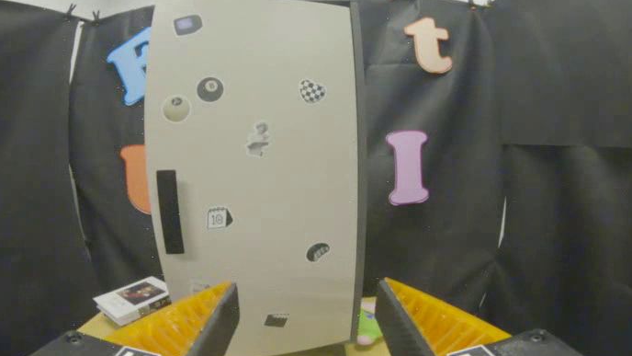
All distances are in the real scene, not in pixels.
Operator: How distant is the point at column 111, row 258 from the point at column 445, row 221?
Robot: Roughly 141.4 centimetres.
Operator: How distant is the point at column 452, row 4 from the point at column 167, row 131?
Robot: Roughly 128.9 centimetres.
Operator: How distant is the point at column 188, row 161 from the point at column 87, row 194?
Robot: Roughly 95.3 centimetres.
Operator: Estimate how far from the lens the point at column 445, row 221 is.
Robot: Roughly 111.6 centimetres.
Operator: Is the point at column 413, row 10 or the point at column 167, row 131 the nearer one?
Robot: The point at column 167, row 131.
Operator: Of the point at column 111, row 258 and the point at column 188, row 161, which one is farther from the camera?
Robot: The point at column 111, row 258.
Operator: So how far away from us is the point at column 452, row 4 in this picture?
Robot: Roughly 100.1 centimetres.
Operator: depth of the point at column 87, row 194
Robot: Roughly 97.4 centimetres.
